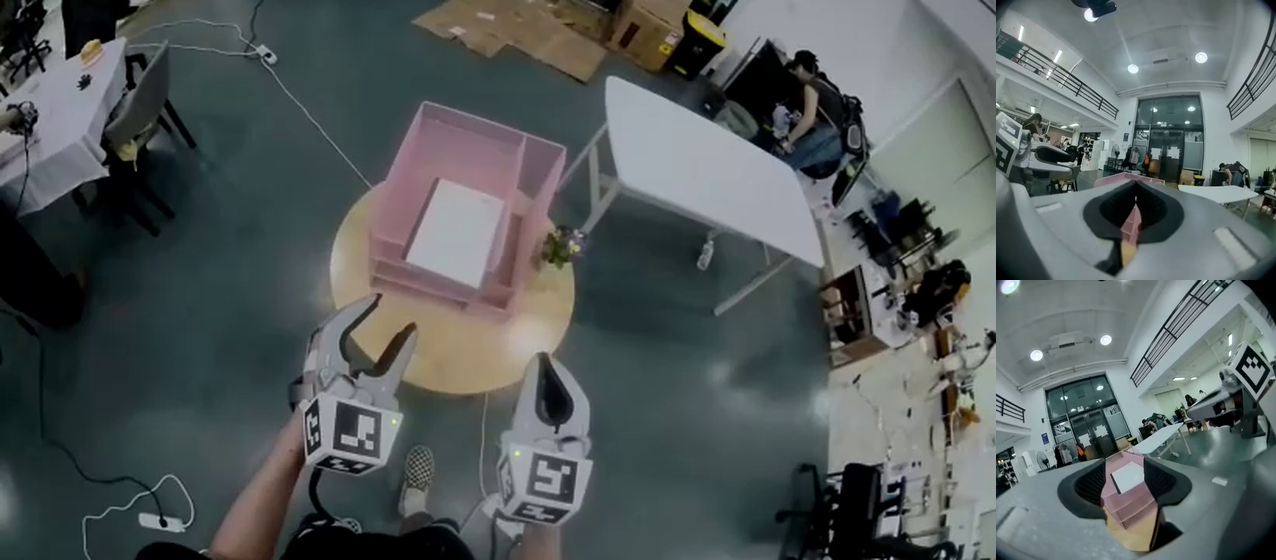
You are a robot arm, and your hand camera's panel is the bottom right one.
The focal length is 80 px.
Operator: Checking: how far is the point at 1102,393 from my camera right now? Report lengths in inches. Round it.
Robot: 161 in
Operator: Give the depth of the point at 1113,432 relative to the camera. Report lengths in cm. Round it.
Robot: 391 cm
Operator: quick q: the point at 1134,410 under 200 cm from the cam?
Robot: no
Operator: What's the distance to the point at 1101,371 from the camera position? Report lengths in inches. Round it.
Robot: 157 in
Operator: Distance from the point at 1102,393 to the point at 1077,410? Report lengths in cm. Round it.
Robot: 160 cm
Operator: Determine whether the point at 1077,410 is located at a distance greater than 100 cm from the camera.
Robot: yes
